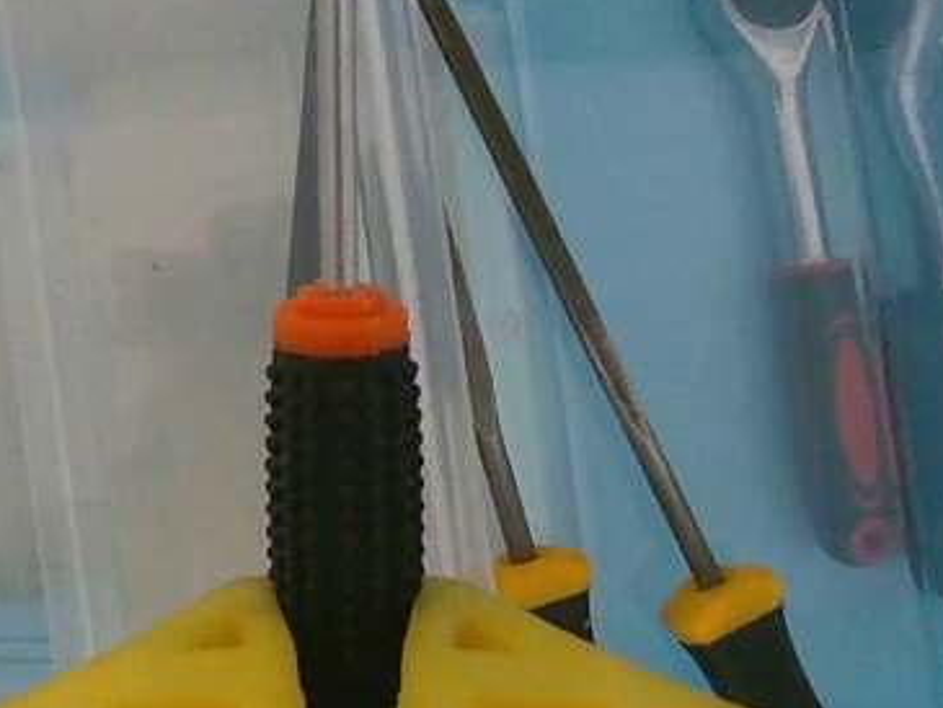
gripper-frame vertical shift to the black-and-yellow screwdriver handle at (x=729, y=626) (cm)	down 3.6
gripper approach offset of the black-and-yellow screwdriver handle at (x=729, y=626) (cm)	3.7
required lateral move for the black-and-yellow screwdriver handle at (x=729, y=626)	right
